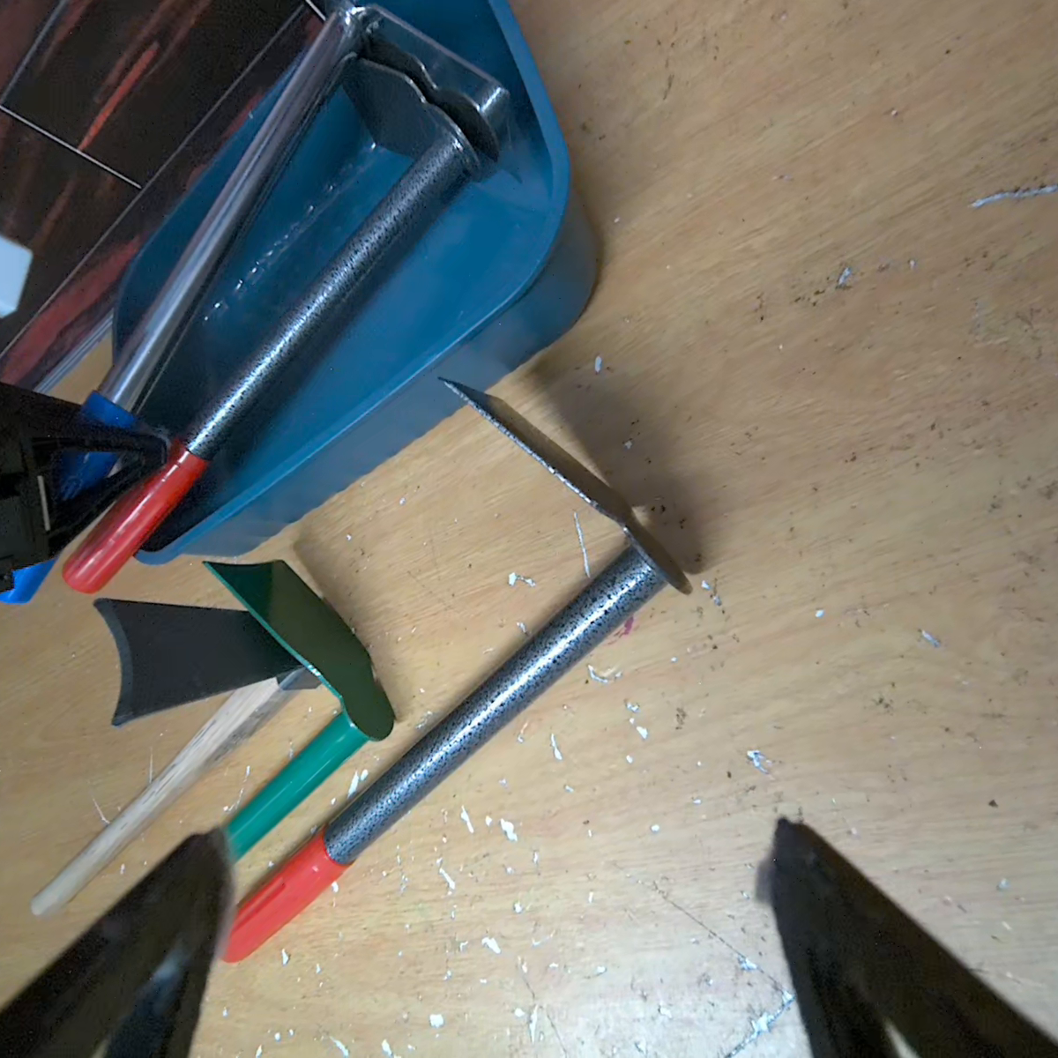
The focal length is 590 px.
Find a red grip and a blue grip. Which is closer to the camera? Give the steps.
Red grip: pixel (104, 556), depth: about 36.2 cm
Blue grip: pixel (86, 468), depth: about 30.5 cm
Comparison: 30.5 < 36.2
Closer to the camera: blue grip
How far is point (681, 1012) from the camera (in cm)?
23.4
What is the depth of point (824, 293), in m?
0.249
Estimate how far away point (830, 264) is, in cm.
24.9
